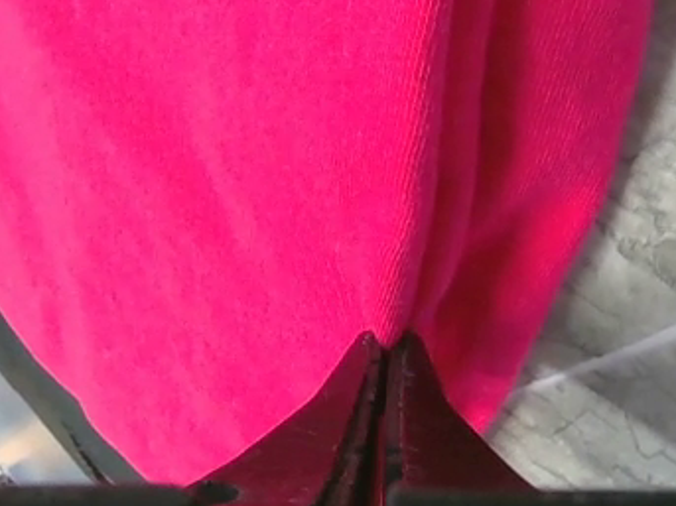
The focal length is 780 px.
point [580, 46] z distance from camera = 9.6 centimeters
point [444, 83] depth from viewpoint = 10.1 centimeters
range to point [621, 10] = 9.3 centimeters
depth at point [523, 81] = 10.2 centimeters
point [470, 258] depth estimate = 12.8 centimeters
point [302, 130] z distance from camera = 12.4 centimeters
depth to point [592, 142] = 10.6 centimeters
